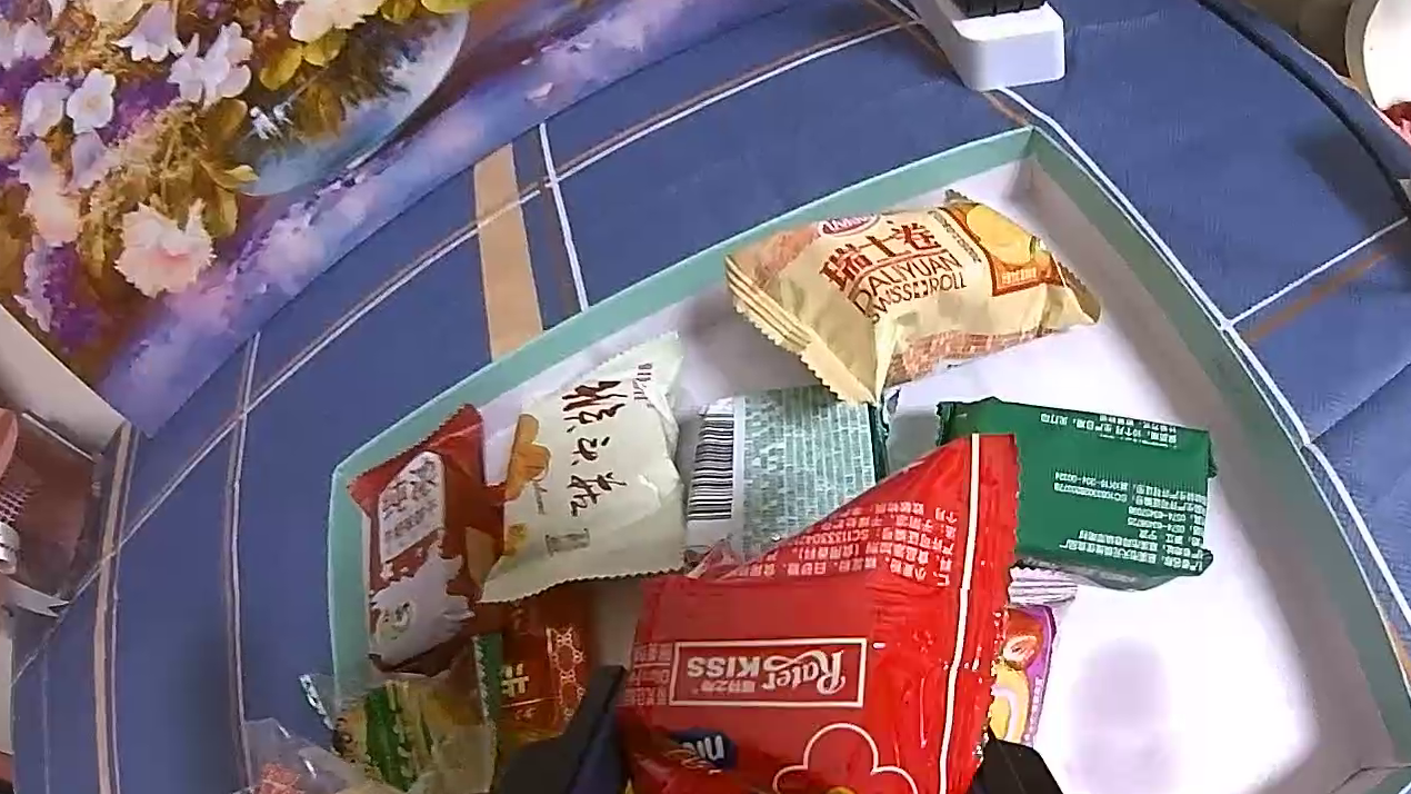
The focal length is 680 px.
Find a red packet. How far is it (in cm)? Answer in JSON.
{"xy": [823, 678], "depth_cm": 8.8}
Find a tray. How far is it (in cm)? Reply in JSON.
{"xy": [1243, 698], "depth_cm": 14.7}
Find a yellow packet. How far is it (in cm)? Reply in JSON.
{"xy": [879, 301], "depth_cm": 15.4}
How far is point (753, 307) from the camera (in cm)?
17.5
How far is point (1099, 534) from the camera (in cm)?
15.0
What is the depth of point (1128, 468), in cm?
15.3
